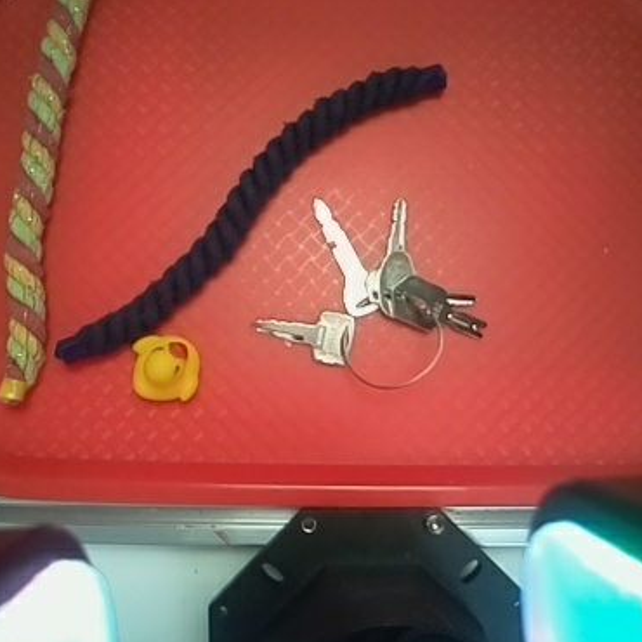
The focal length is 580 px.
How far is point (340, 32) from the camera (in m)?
0.298
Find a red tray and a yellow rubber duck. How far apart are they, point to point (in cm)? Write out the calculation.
Red tray: at (613, 406), depth ≈ 28.3 cm
Yellow rubber duck: at (163, 370), depth ≈ 26.6 cm
Offset across the image ≈ 22.0 cm
Depth offset = 28.3 - 26.6 = 1.7 cm
Total distance = √(offset across the image² + depth offset²) = √(22.0² + 1.7²) = 22.1 cm
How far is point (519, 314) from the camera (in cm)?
28.6
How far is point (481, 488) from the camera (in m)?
0.268
